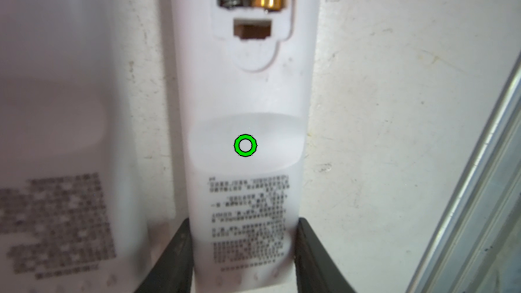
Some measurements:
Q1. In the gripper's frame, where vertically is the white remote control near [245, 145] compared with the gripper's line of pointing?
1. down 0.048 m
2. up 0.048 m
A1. 2.

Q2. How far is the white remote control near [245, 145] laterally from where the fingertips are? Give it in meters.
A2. Right 0.002 m

